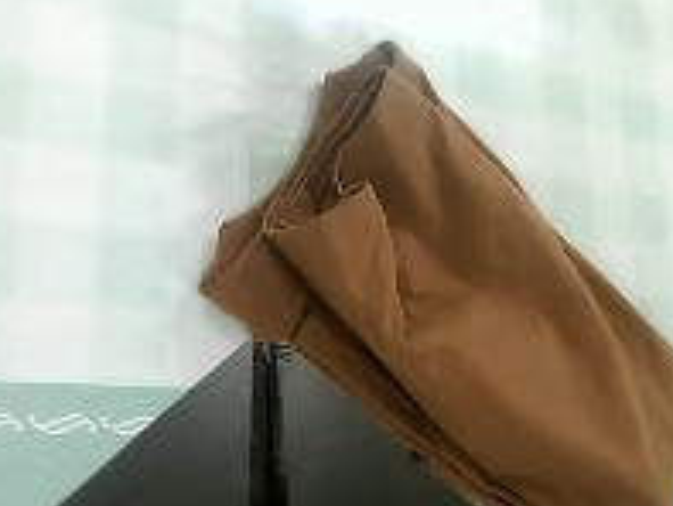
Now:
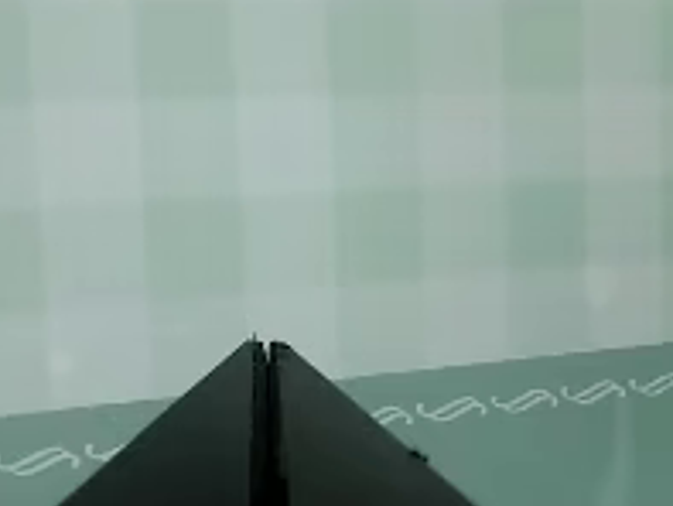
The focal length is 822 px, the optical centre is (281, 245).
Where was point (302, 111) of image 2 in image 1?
[222, 181]
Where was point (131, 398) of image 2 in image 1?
[68, 379]
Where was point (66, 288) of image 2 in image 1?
[29, 281]
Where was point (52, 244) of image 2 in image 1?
[24, 245]
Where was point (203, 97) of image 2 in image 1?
[152, 158]
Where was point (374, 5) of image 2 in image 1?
[278, 118]
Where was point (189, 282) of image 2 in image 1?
[126, 292]
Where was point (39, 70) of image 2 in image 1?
[34, 115]
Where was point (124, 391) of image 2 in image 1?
[64, 372]
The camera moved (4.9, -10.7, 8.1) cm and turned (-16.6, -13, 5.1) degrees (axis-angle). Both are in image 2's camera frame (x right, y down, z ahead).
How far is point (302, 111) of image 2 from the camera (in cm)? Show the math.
Same point in image 1: (222, 181)
Lens distortion: small
Corrected for the turn = (222, 181) rotated by (16.6, 13, -5.1) degrees = (396, -77)
Shift in y = -77 - 111 = -188 px
Pixels from centre = -77 - 245 = -322 px
Depth = (focal length * move down - pixels from centre * move ahead) / shift = (822 * (-10.7) - (-322) * 8.1) / (-188) = (-8795.4 - (-2608.2)) / (-188) = -6187.2 / (-188) = 32.9 cm
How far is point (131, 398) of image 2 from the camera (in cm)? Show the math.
Same point in image 1: (68, 379)
Lens distortion: small
Corrected for the turn = (68, 379) rotated by (16.6, 13, -5.1) degrees = (263, 148)
Shift in y = 148 - 398 = -250 px
Pixels from centre = 148 - 245 = -97 px
Depth = (focal length * move down - pixels from centre * move ahead) / shift = (822 * (-10.7) - (-97) * 8.1) / (-250) = (-8795.4 - (-785.7)) / (-250) = -8009.7 / (-250) = 32.0 cm
